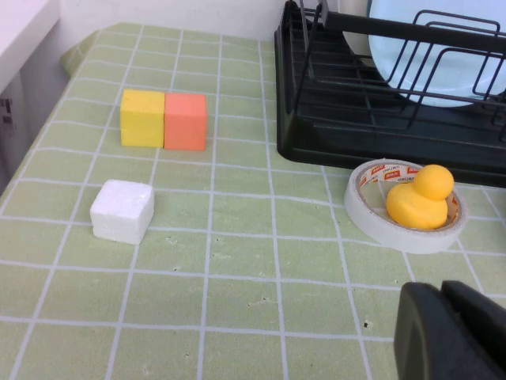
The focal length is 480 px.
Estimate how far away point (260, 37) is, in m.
0.671
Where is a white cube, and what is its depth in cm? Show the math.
Pixel: (122, 209)
Endpoints: (91, 205), (152, 216)
Size in the image = sqrt((152 - 91)^2 + (216 - 205)^2) = 62 px
Physical size: about 4.5 cm
Distance = focal length * physical size / size in the image = 480 * 4.5 / 62 = 34.8 cm
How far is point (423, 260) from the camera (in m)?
0.374
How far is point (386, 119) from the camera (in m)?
0.472
